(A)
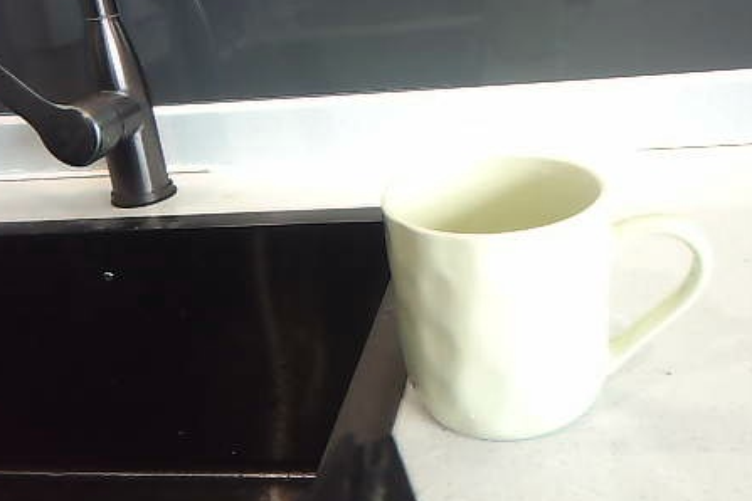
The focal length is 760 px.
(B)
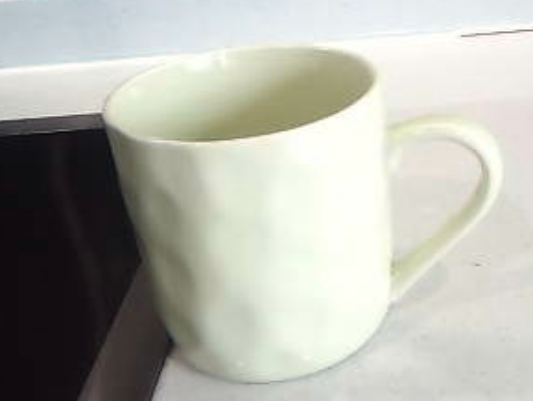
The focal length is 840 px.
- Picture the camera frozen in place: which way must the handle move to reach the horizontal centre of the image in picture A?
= left
